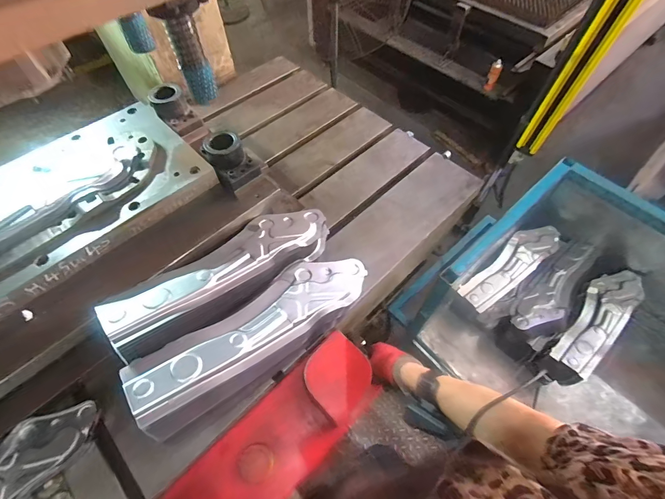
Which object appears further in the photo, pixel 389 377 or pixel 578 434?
pixel 389 377

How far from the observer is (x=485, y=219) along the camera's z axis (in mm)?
1390

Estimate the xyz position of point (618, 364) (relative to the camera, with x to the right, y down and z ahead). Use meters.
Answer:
(0.914, 0.368, 1.054)

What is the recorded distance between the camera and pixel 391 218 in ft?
2.705

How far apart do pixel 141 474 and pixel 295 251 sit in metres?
0.472

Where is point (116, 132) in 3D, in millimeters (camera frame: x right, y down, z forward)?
(-441, -240, 674)

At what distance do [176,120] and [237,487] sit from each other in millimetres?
753

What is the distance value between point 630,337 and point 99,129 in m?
1.733

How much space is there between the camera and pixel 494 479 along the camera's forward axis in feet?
0.854

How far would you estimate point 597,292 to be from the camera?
41.18 inches

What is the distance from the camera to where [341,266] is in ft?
2.210

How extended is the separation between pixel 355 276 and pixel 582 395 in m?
0.934

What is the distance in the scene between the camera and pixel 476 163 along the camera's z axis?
2.465 meters

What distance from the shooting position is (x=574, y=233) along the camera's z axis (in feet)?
3.832

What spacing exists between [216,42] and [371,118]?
55.8 centimetres

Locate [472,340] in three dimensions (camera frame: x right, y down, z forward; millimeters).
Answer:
(471, 307, 1110)

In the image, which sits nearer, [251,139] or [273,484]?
[273,484]

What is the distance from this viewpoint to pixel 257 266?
2.021ft

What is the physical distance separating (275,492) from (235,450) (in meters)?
0.104

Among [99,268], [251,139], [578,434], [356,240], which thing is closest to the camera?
[578,434]

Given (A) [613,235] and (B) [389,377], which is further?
(A) [613,235]

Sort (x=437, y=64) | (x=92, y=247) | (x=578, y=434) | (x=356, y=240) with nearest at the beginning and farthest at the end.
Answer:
(x=578, y=434) → (x=92, y=247) → (x=356, y=240) → (x=437, y=64)

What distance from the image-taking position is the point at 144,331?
51.6cm
